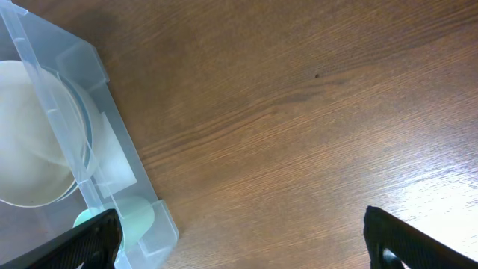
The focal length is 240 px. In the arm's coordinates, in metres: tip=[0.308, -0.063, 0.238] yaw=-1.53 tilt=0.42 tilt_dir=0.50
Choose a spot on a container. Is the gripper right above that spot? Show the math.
Container: at (92, 137)
Spot straight below the gripper: (273, 149)
Gap right in the image ≈ -0.243 m
Gap up in the image ≈ 0.018 m
Image right, in the arm's axes = (cos(yaw), sin(yaw)) = (cos(-1.53), sin(-1.53)) = (0.041, -0.999)
Image up, in the arm's axes = (-sin(yaw), cos(yaw)) = (0.999, 0.041)
Move = gap right * image right + gap up * image up = -0.243 * (0.041, -0.999) + 0.018 * (0.999, 0.041) = (0.008, 0.243) m
Goal = tip + move = (0.308, -0.063) + (0.008, 0.243) = (0.316, 0.180) m
Length of the move = sqrt(0.008^2 + 0.243^2) = 0.243 m
Lined up (within 0.02 m)? 0.243 >= 0.02, so no
